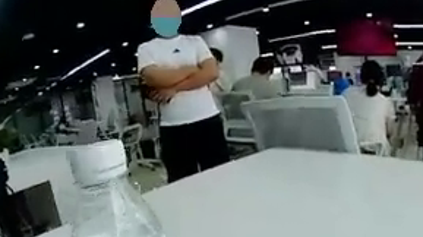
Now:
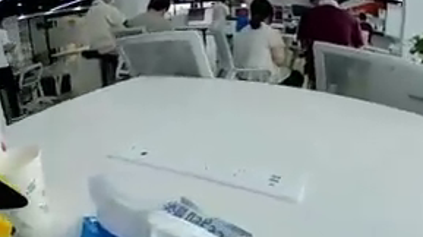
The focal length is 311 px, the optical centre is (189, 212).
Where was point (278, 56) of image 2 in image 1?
[389, 123]
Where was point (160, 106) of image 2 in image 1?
[328, 193]
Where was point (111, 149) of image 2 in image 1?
out of view
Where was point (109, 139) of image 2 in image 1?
out of view
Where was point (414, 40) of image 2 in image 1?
out of view
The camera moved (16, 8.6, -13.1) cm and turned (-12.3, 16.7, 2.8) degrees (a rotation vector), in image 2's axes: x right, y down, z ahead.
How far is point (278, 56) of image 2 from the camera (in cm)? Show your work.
Same point in image 1: (389, 123)
Lens distortion: too large to triangulate
Estimated depth ~ 220.3 cm
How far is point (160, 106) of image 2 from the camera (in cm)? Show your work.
Same point in image 1: (328, 193)
Lens distortion: too large to triangulate
Estimated depth ~ 70.1 cm
